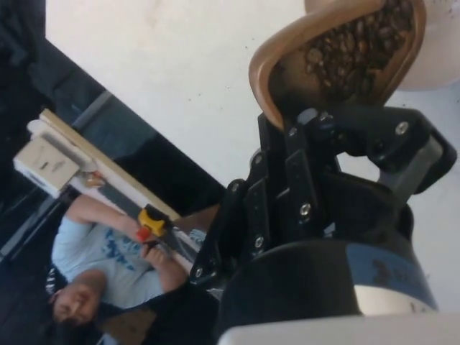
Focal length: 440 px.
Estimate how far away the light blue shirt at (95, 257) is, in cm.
181.2
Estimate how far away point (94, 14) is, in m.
0.55
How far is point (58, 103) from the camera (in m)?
2.02
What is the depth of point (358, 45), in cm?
20.8
